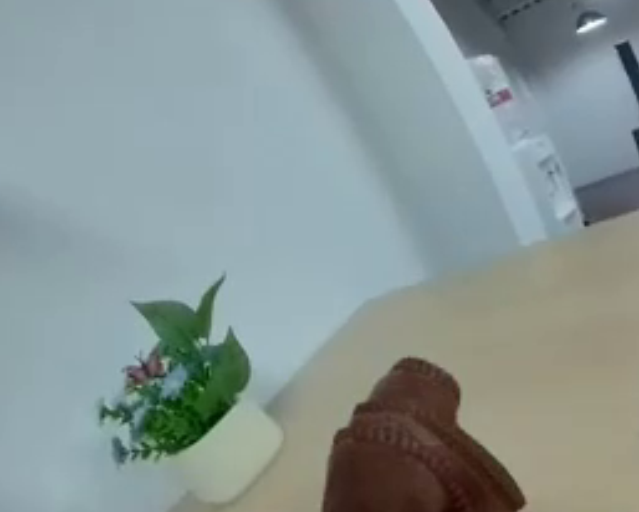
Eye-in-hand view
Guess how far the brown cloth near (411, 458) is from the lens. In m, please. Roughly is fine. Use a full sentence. Looking through the camera, the brown cloth near (411, 458) is about 0.09 meters away.
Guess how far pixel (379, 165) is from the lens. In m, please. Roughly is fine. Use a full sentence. Looking through the camera, pixel (379, 165) is about 1.14 meters away.
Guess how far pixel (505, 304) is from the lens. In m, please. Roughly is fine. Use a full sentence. Looking through the camera, pixel (505, 304) is about 0.43 meters away.
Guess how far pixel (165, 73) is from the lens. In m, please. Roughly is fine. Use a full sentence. Looking through the camera, pixel (165, 73) is about 0.71 meters away.
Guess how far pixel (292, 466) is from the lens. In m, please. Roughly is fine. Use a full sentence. Looking through the camera, pixel (292, 466) is about 0.35 meters away.
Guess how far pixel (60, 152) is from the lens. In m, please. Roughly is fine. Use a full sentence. Looking through the camera, pixel (60, 152) is about 0.52 meters away.
